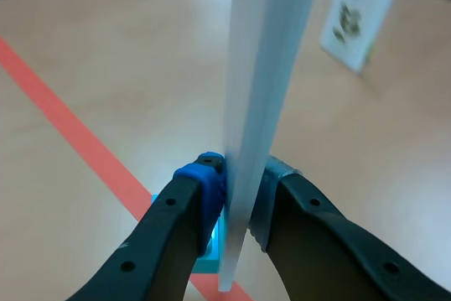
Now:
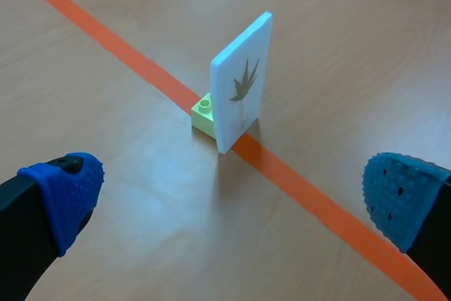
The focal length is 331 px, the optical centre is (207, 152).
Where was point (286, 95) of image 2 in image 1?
hidden
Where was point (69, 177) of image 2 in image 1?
on the gripper
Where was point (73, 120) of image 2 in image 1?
[44, 298]
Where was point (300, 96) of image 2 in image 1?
hidden
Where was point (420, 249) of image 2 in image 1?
on the gripper
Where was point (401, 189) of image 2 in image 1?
on the gripper
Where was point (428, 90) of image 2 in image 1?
out of view
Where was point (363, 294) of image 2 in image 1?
out of view
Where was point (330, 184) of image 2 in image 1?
out of view
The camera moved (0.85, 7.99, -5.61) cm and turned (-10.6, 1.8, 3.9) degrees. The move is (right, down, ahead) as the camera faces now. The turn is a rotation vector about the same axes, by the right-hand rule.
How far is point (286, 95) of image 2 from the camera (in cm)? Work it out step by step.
Same point in image 1: hidden, so can't triangulate
Depth ≈ 27.7 cm
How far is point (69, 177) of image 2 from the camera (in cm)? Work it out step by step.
Same point in image 1: it moves with the camera, so can't triangulate
Depth ≈ 9.2 cm
